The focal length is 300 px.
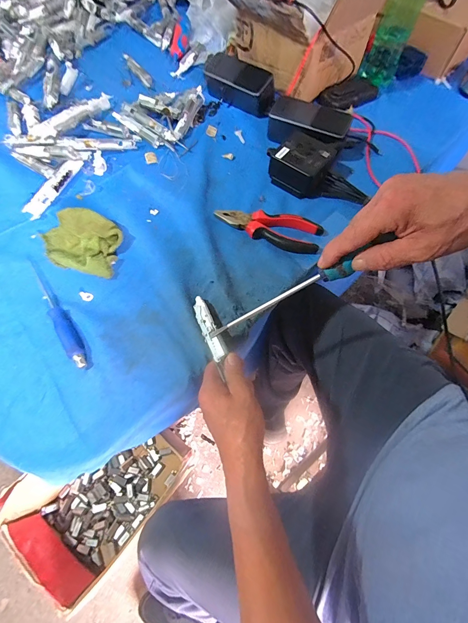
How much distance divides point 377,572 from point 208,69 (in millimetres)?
774

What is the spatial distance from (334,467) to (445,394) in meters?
0.19

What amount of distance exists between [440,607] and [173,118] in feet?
2.32

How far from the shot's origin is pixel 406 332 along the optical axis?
3.339ft

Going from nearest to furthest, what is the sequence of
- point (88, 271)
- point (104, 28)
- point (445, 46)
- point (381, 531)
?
point (381, 531), point (88, 271), point (445, 46), point (104, 28)

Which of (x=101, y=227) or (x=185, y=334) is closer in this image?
(x=185, y=334)

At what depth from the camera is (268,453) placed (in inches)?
35.66

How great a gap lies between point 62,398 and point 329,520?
37.0 centimetres

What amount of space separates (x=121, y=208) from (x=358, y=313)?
43.2 cm

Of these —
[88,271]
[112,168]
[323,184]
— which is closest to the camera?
[88,271]

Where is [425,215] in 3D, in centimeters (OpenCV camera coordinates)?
(14.7, -7.4, 22.8)

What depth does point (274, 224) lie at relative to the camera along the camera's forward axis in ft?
1.44

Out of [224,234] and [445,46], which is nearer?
[224,234]

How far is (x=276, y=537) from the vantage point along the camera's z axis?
266 millimetres

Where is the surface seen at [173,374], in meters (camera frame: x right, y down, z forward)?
(-0.073, 0.077, 0.364)

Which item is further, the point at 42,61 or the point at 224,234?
the point at 42,61

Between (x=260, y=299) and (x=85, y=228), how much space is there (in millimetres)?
267

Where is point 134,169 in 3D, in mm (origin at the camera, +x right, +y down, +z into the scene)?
(-167, -238, 499)

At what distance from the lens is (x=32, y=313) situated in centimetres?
39.4

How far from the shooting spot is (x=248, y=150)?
526mm

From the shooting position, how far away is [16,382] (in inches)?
14.19

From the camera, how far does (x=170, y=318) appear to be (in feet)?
1.28

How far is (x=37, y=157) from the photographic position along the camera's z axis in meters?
0.49
